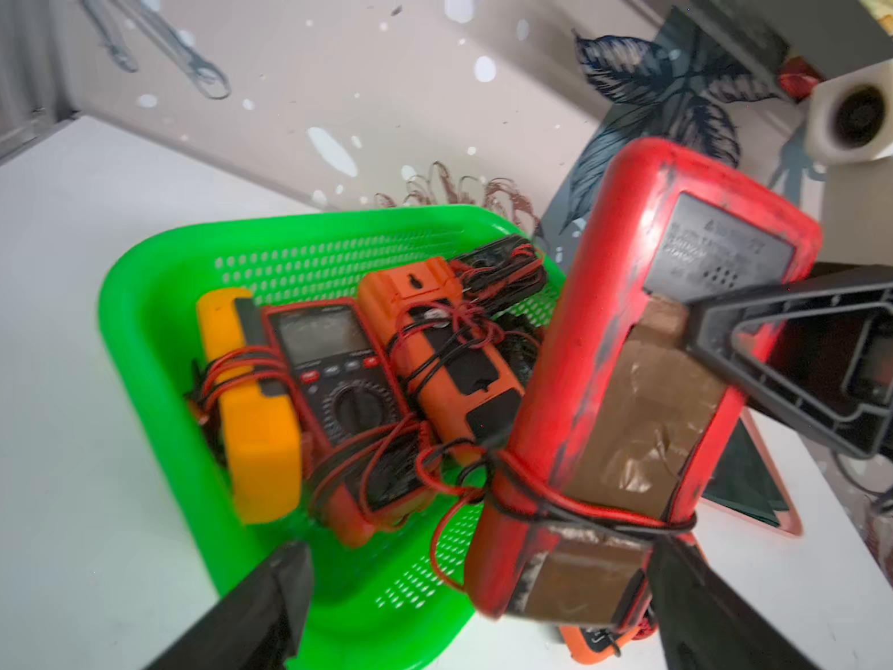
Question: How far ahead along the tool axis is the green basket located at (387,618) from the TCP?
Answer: 5.0 centimeters

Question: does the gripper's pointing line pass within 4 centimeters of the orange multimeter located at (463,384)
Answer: no

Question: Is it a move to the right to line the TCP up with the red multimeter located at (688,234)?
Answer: yes

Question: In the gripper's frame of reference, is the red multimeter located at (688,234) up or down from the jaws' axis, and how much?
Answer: up 5.8 centimeters

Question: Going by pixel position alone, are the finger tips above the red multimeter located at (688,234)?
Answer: no

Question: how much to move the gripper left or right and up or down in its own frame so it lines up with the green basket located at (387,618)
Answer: left 4.7 centimeters; down 11.7 centimeters

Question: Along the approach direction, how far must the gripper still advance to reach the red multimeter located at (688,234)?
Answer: 6.8 centimeters

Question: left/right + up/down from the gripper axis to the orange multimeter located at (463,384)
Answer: left 1.3 centimeters; down 7.3 centimeters

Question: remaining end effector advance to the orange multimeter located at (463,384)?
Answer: 17.9 centimeters

